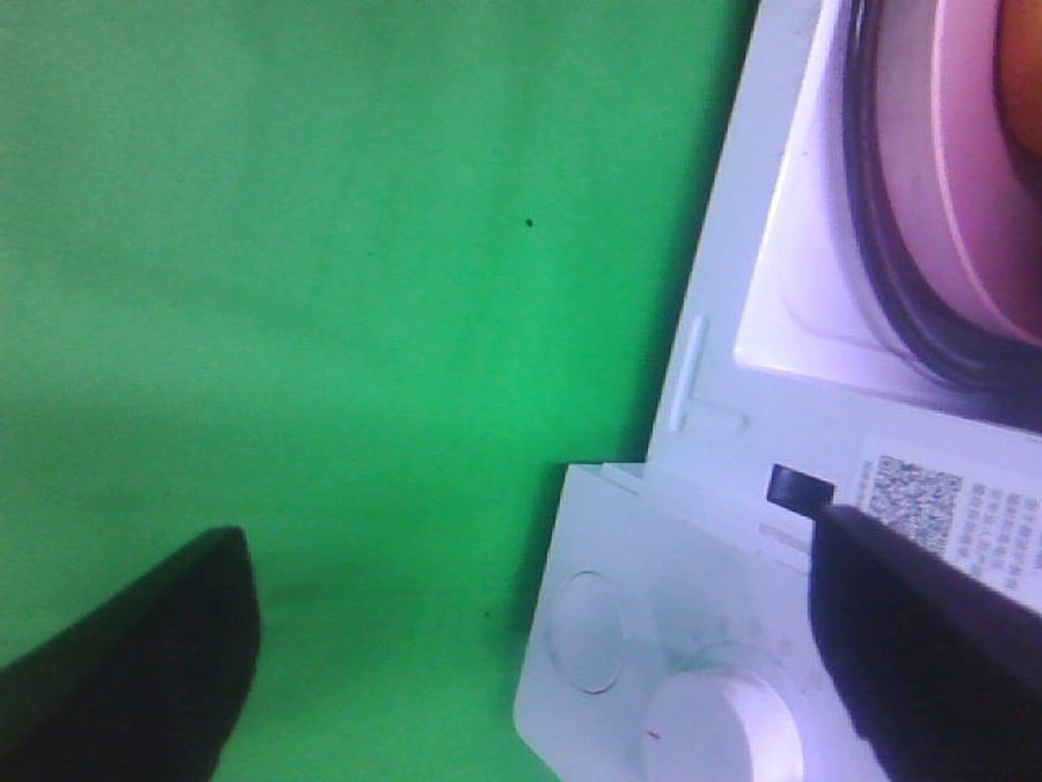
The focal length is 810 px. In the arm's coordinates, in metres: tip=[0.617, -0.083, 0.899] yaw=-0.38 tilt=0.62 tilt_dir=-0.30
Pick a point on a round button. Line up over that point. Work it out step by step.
Round button: pixel (588, 642)
Spot straight below the gripper: (255, 368)
Gap right in the picture ≈ 0.067 m
Gap up in the picture ≈ -0.078 m
Picture right, in the arm's axes = (cos(yaw), sin(yaw)) = (cos(-0.38), sin(-0.38)) = (0.929, -0.371)
Picture up, in the arm's axes = (-sin(yaw), cos(yaw)) = (0.371, 0.929)
Move = gap right × picture right + gap up × picture up = 0.067 × (0.929, -0.371) + (-0.078) × (0.371, 0.929) = (0.033, -0.097) m
Goal = tip + move = (0.617, -0.083) + (0.033, -0.097) = (0.650, -0.180) m
Distance to move = √(0.033² + (-0.097)²) = 0.102 m
Lined up before moving (within 0.02 m)? 0.102 ≥ 0.02, so no
